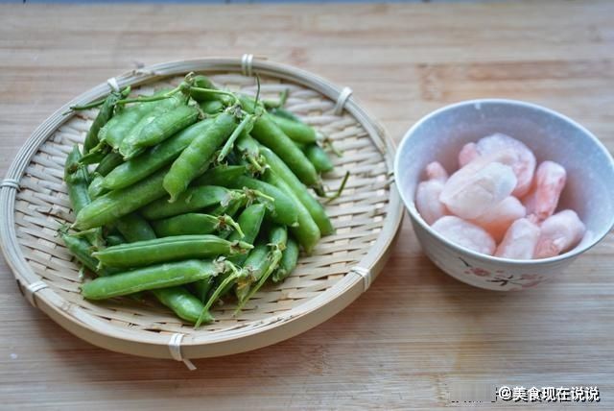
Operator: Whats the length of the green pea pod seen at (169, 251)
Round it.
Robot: 8 centimeters
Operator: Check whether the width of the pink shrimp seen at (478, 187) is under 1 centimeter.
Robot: nope
